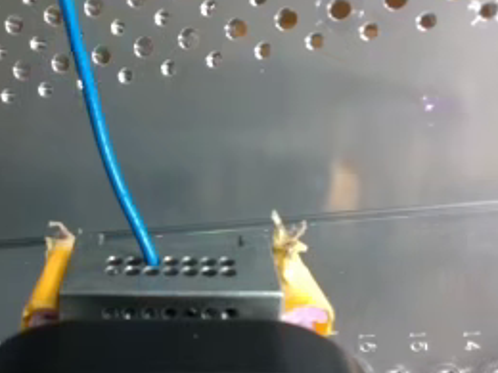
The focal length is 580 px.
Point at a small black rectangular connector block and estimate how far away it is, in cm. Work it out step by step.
Pixel: (211, 282)
Endpoints: (67, 275), (274, 275)
Size in the image = 274 - 67 = 207 px
Physical size ~ 4.0 cm
Distance = focal length * physical size / size in the image = 580 * 4.0 / 207 = 11.2 cm
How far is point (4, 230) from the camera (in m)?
0.292
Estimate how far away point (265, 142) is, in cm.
25.9
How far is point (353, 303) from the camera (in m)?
0.263
